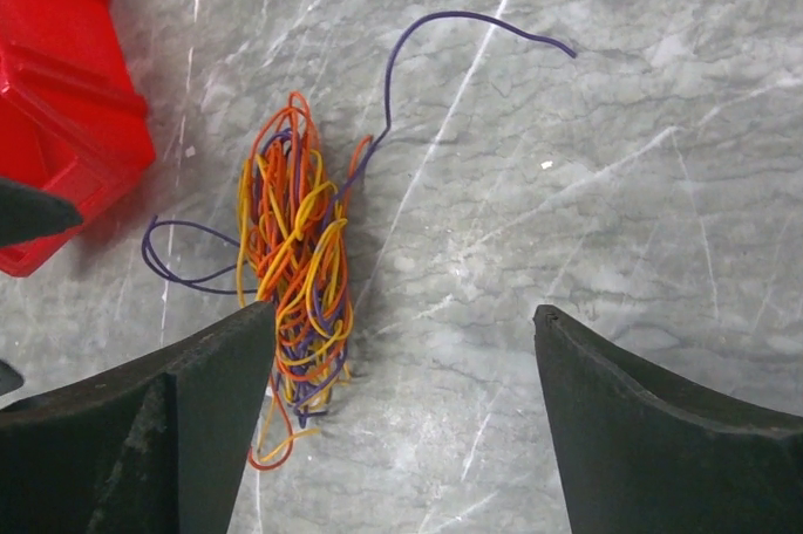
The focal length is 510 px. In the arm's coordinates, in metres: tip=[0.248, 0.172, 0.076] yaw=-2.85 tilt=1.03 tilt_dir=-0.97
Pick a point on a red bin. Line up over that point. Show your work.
Red bin: at (31, 109)
Where the gripper would land: (483, 307)
Gap right in the picture ≈ -0.195 m
Gap up in the picture ≈ 0.093 m
Picture right, in the arm's axes = (cos(yaw), sin(yaw)) = (cos(-2.85), sin(-2.85)) = (-0.958, -0.287)
Picture up, in the arm's axes = (-sin(yaw), cos(yaw)) = (0.287, -0.958)
Move = gap right × picture right + gap up × picture up = -0.195 × (-0.958, -0.287) + 0.093 × (0.287, -0.958) = (0.214, -0.033) m
New position = tip + move = (0.248, 0.172) + (0.214, -0.033) = (0.462, 0.139) m
Length of the move = √(0.214² + (-0.033)²) = 0.217 m
Lined up before the move (within 0.02 m)? 0.217 ≥ 0.02, so no
